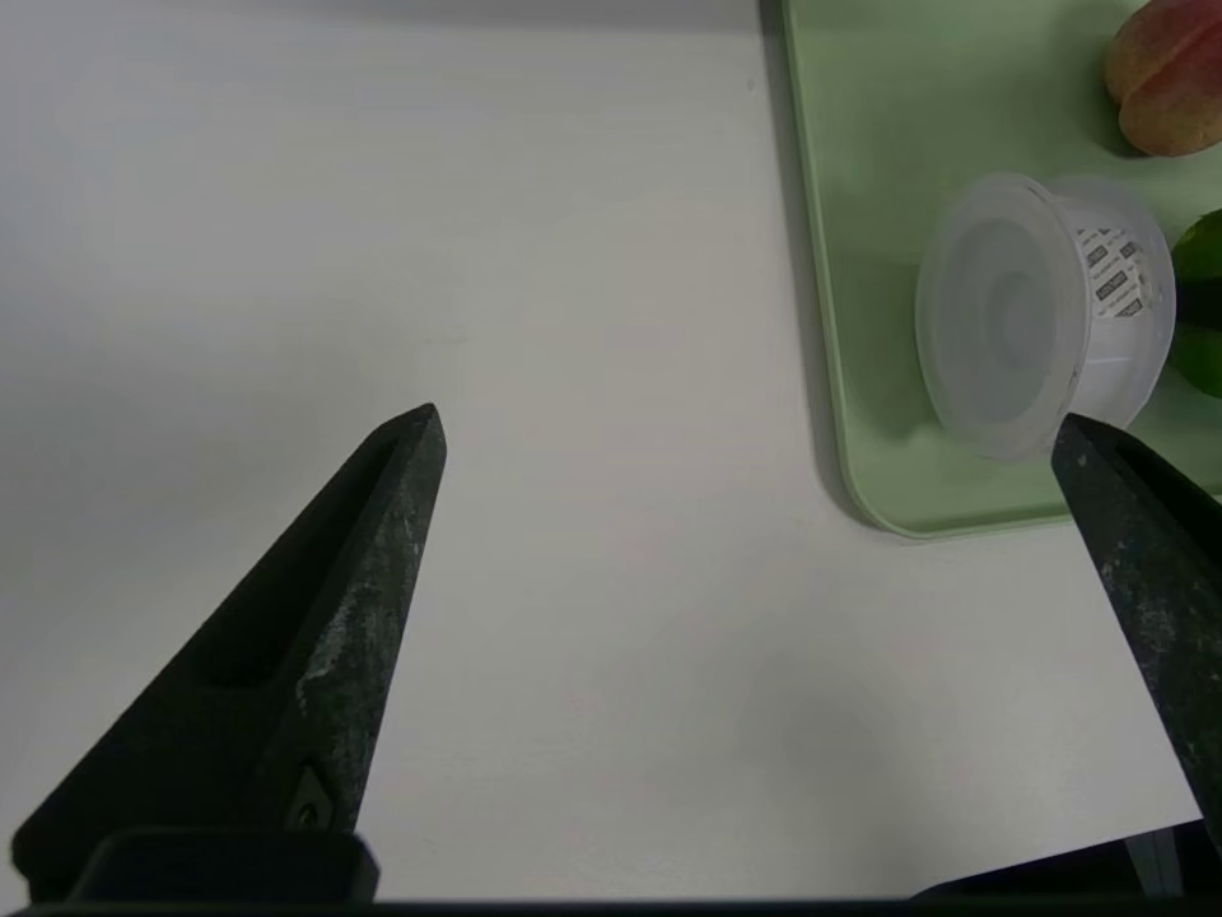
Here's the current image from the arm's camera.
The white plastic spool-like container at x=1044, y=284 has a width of 9.8 cm.
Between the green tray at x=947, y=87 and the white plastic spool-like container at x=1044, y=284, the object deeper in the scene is the green tray.
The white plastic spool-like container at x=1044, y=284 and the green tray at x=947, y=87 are 15.3 cm apart.
